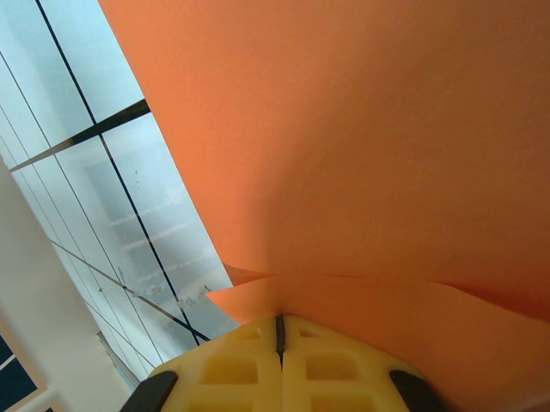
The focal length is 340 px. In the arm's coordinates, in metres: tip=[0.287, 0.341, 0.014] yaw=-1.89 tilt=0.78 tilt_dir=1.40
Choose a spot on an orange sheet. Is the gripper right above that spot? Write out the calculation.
Orange sheet: pixel (362, 139)
Where the gripper would land: (289, 328)
Gap right in the picture ≈ 0.016 m
Gap up in the picture ≈ 0.059 m
Picture right, in the arm's axes = (cos(yaw), sin(yaw)) = (cos(-1.89), sin(-1.89)) = (-0.314, -0.949)
Picture up, in the arm's axes = (-sin(yaw), cos(yaw)) = (0.949, -0.314)
Move = gap right * picture right + gap up * picture up = 0.016 * (-0.314, -0.949) + 0.059 * (0.949, -0.314) = (0.051, -0.034) m
New position = tip + move = (0.287, 0.341) + (0.051, -0.034) = (0.338, 0.307) m
Distance to move = sqrt(0.051^2 + (-0.034)^2) = 0.061 m
Lined up (within 0.02 m)? 0.061 >= 0.02, so no
